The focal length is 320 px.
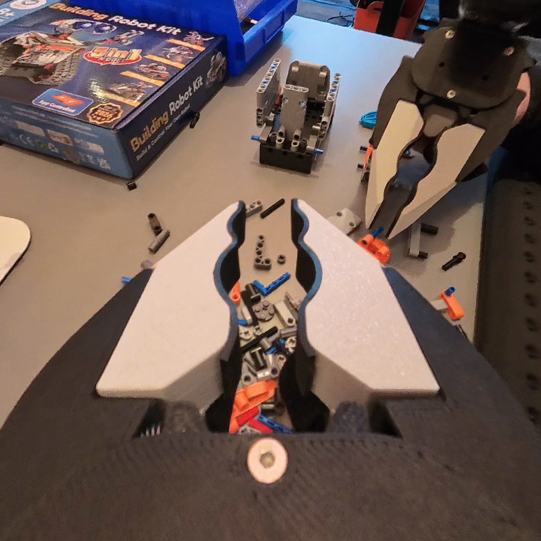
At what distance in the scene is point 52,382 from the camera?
0.067 m

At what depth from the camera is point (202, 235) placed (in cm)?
10.7

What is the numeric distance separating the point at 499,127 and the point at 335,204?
0.144 meters

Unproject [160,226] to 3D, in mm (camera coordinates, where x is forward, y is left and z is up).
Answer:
(285, 99, 42)

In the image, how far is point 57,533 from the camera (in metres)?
0.046

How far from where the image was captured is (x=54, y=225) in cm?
29.0

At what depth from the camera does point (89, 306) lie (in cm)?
25.3

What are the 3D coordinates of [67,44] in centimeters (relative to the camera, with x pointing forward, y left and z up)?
(34.5, 23.6, 26.4)

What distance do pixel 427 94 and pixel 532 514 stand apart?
0.255 meters

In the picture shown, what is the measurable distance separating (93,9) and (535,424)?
63.5 centimetres

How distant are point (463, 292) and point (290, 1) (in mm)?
503

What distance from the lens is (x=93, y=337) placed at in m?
0.075

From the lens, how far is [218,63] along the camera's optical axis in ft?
1.269

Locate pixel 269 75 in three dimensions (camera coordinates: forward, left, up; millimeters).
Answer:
(309, 2, 202)

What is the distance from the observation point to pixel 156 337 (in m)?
0.075

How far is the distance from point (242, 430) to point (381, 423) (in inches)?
6.67

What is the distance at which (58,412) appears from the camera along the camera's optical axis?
62 millimetres
